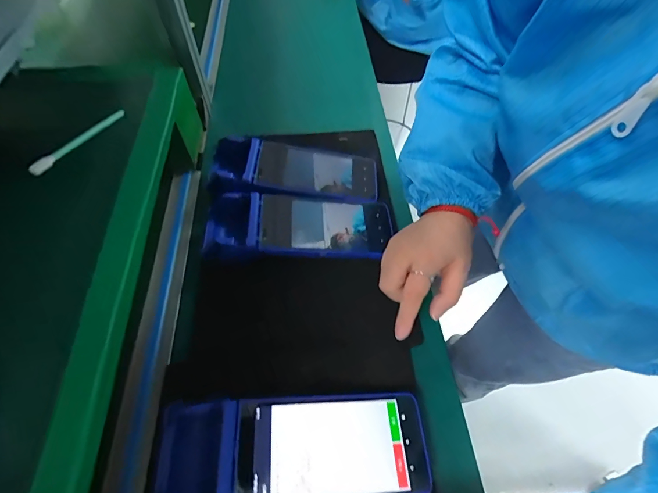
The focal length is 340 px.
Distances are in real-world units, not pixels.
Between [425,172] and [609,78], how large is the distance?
0.552 feet

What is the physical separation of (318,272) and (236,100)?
1.987 feet

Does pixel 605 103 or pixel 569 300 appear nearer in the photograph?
pixel 605 103

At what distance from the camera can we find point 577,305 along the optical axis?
35.1 cm

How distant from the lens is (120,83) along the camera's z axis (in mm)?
443

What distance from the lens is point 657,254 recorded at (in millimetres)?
206

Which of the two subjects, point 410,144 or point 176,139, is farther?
point 176,139

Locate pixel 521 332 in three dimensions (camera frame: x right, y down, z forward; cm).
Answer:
(30.0, 13.4, 53.7)

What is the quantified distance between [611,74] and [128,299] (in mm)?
390

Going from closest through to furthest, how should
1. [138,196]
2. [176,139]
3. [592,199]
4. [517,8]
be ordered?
[592,199] → [517,8] → [138,196] → [176,139]

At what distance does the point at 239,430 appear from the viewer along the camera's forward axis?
0.284 metres

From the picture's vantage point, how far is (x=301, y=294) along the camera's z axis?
1.245ft

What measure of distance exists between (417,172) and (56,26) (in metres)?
0.670

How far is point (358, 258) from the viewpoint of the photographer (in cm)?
40.2

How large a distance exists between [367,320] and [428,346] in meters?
0.072

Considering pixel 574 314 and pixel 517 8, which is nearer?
pixel 517 8

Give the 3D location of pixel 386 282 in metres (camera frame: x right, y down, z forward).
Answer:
(0.056, 0.034, 0.331)

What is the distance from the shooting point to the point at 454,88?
364 mm

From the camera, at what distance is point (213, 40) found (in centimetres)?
66.2

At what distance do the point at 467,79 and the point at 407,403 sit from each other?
32.5 centimetres

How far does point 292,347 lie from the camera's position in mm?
356

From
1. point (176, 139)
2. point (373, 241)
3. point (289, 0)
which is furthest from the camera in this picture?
point (289, 0)

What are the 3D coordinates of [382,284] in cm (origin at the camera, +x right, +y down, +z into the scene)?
(5.1, 3.7, 33.4)
